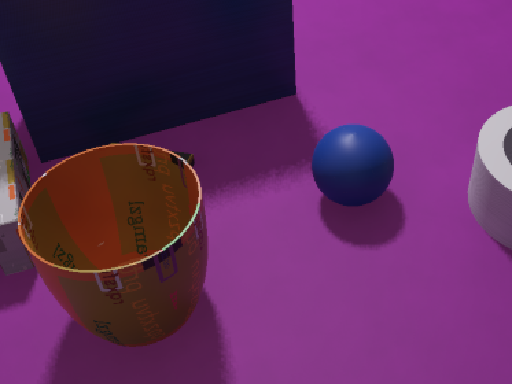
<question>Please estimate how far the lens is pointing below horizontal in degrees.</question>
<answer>44</answer>
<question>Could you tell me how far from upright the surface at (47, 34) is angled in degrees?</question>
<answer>0</answer>
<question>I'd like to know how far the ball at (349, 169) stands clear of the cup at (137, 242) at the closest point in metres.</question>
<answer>0.089</answer>
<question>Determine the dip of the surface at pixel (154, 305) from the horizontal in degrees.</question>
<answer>85</answer>
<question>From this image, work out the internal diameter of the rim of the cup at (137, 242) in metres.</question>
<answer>0.093</answer>
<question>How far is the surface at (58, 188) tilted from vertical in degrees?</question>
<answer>1</answer>
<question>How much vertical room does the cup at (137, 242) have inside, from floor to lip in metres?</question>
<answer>0.085</answer>
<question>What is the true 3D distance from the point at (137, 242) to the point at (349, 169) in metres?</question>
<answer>0.145</answer>
